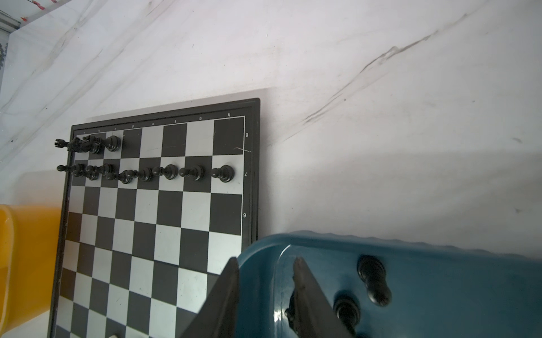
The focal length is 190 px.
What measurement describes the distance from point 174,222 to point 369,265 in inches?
7.36

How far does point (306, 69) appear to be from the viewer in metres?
0.19

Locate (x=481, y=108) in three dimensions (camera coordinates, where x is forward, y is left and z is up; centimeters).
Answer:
(13.8, -15.9, 3.5)

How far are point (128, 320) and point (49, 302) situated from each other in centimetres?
16.7

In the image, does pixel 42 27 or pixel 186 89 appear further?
pixel 42 27

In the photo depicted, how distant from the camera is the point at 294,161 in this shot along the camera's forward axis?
184 millimetres

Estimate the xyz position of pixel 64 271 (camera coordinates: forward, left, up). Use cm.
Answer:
(26.7, 28.2, -14.9)

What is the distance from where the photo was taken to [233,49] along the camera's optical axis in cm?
22.4

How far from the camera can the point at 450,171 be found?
141mm

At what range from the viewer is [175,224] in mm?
203

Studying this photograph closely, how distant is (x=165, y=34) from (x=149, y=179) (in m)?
0.20

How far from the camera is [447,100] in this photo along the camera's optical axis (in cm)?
14.6

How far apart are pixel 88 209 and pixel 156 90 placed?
179 millimetres

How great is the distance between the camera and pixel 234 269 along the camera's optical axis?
83mm

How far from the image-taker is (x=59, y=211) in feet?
0.99

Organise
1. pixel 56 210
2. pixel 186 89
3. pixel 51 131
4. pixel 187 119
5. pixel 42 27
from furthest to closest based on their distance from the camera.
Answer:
1. pixel 42 27
2. pixel 51 131
3. pixel 56 210
4. pixel 186 89
5. pixel 187 119
